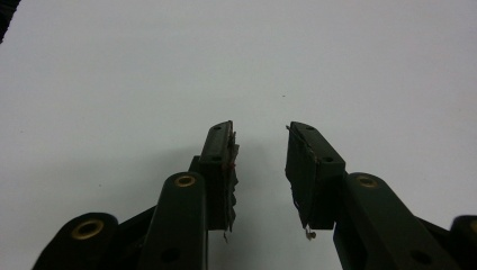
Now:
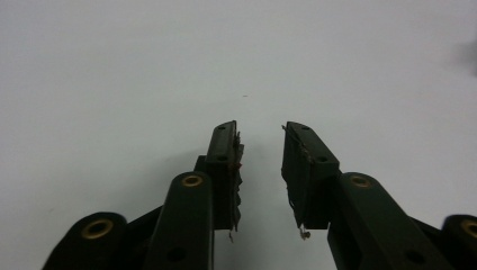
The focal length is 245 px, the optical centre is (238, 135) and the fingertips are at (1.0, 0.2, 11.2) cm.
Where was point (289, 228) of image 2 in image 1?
[296, 228]
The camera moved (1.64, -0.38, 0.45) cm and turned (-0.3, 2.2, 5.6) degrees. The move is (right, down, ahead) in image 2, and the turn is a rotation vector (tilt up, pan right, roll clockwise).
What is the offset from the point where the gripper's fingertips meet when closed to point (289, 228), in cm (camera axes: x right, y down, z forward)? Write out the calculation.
Same point in image 1: (296, 228)
Lens distortion: small
Without the rotation = (296, 228) rotated by (0.3, -2.2, -5.6) degrees = (295, 220)
Disparity in y = 220 - 228 = -8 px, too small to triangulate
Estimated depth ≈ 12.7 cm
Right of the camera = (x - centre x) * depth / focal length = (289 - 238) * 12.7 / 245 = 2.6 cm
Down from the camera = (y - centre y) * depth / focal length = (228 - 135) * 12.7 / 245 = 4.8 cm
From the fingertips = (right, down, depth) - fingertips = (2.6, 4.8, 12.7) - (1.0, 0.2, 11.2) = (1.6, 4.6, 1.5) cm
Is that point where the fingertips would close? no
